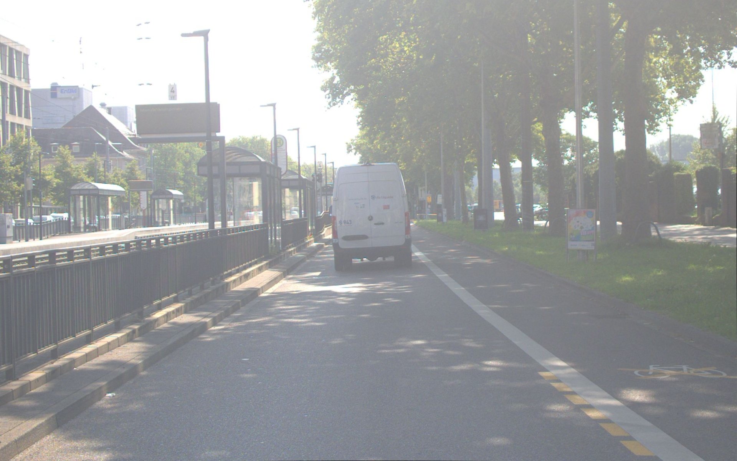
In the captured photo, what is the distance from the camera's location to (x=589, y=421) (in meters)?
9.53

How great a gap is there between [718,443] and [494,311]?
10.6 metres

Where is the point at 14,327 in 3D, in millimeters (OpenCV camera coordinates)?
(-2687, 770, 10042)

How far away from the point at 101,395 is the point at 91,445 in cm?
177

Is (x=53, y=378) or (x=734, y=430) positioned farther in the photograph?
(x=53, y=378)

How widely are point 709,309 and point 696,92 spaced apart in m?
47.3

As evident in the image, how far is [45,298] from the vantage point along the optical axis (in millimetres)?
10935

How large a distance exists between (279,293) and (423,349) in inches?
456

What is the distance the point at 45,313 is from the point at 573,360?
529cm

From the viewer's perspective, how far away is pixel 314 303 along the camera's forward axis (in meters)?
21.7

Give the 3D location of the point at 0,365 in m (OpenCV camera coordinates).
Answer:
(-2.67, 1.01, 9.62)

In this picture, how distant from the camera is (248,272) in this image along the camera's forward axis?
89.2 ft

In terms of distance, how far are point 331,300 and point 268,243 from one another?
373 inches

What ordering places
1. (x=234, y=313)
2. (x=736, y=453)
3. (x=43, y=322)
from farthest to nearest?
(x=234, y=313), (x=43, y=322), (x=736, y=453)

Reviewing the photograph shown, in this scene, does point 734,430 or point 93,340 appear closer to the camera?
point 734,430

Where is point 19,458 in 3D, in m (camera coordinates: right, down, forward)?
(-2.08, 1.38, 7.90)

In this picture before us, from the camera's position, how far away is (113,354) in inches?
506

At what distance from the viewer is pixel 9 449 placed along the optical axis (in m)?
7.87

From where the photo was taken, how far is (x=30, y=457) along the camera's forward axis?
808 cm

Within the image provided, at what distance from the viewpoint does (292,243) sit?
40261 mm

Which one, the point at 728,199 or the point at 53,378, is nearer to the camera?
the point at 53,378

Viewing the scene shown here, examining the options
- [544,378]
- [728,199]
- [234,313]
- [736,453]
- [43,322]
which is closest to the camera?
[736,453]

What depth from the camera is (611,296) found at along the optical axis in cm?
2010
